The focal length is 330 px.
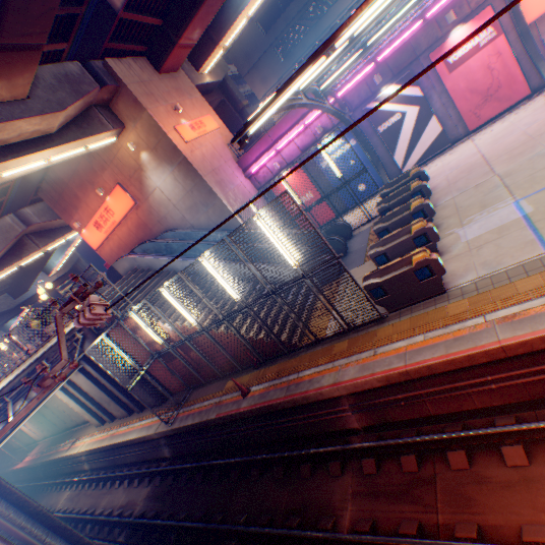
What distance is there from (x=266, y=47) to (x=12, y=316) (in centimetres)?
4478

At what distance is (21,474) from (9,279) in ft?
71.1

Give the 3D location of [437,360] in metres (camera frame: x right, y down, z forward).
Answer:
(3.74, 2.03, 7.49)

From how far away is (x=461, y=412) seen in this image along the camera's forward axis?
7.57 metres

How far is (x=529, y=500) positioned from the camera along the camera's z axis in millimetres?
5467

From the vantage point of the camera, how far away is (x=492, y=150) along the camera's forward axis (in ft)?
48.3

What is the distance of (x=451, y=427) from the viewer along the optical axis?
282 inches

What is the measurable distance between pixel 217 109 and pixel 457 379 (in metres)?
29.9

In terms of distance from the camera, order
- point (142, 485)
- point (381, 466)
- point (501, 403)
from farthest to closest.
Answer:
point (142, 485) > point (381, 466) > point (501, 403)

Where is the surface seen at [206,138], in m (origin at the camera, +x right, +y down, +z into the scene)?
(-4.25, -8.46, 21.20)

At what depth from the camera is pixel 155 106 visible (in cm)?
1867

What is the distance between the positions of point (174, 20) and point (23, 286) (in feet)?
115

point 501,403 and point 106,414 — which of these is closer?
point 501,403

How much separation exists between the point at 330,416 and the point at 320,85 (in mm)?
13830

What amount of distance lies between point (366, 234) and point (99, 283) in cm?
1323

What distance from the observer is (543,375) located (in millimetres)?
6584

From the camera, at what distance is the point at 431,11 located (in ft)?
49.9

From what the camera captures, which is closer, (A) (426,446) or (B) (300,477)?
(A) (426,446)

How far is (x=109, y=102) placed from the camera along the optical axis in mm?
18194

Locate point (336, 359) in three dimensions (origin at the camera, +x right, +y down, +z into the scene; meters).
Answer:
(1.93, 2.70, 9.96)

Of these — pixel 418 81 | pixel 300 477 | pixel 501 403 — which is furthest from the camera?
pixel 418 81

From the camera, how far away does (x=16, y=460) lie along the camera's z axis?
104 feet

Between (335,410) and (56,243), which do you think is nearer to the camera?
(335,410)
